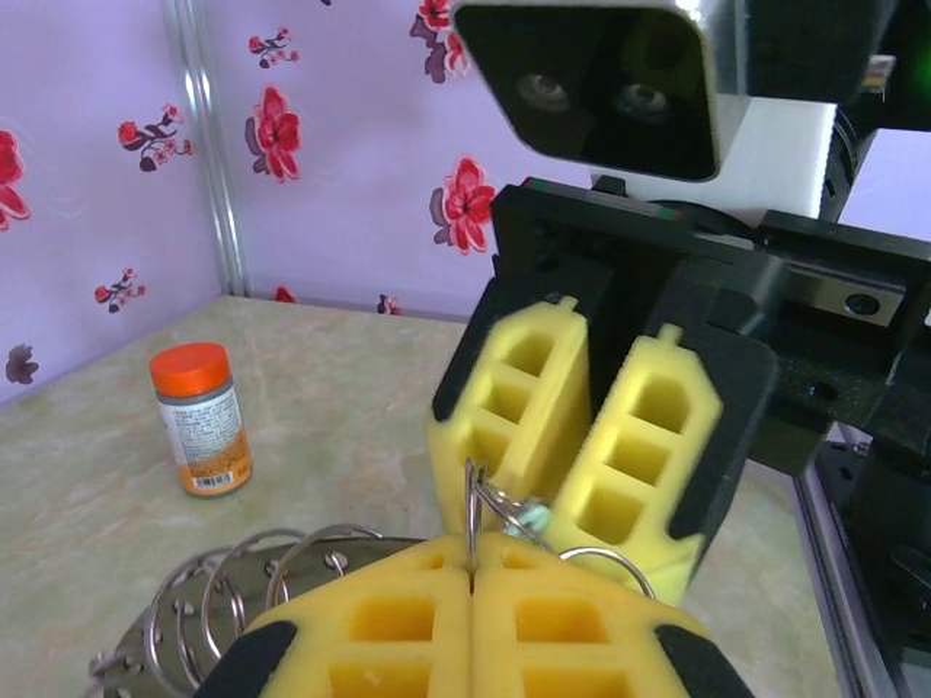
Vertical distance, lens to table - 290 mm
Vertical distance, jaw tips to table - 222 mm
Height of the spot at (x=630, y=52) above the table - 292 mm
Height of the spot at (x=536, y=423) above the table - 226 mm
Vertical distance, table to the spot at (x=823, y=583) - 0 mm
